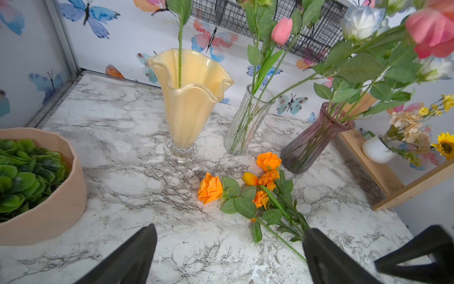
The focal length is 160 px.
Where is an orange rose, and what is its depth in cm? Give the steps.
Pixel: (210, 189)
Edge pixels: (200, 185), (221, 195)
Span in pixels = √((221 − 200)² + (195 − 185)²) = 23 px
Physical span ≈ 5.3 cm
Distance = focal length × physical span ÷ span in pixels = 160 × 5.3 ÷ 23 = 36.9 cm
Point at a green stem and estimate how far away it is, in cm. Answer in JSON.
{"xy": [262, 223], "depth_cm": 37.3}
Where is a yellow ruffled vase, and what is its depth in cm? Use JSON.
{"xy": [189, 102], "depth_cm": 27.0}
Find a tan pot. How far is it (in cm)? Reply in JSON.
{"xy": [43, 223], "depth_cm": 21.2}
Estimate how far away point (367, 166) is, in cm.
57.6
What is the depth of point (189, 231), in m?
0.330
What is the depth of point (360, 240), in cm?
45.8
